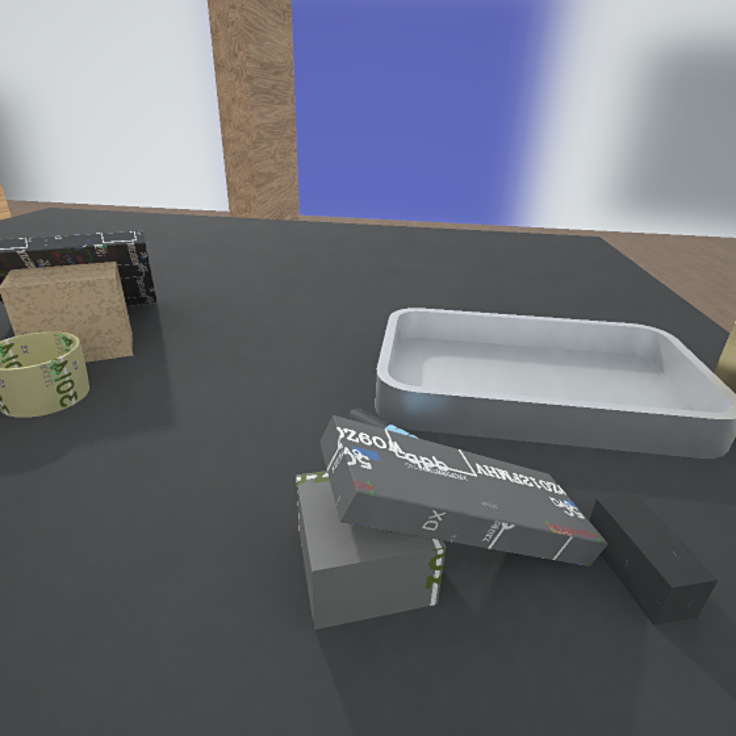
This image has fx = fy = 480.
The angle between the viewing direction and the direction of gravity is 62°.
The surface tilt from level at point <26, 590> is 0°.
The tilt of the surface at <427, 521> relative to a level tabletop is 90°.
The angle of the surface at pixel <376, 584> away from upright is 0°.
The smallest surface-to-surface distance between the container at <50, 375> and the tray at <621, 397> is 18.1 centimetres.
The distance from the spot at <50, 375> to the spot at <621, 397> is 34.9 centimetres.
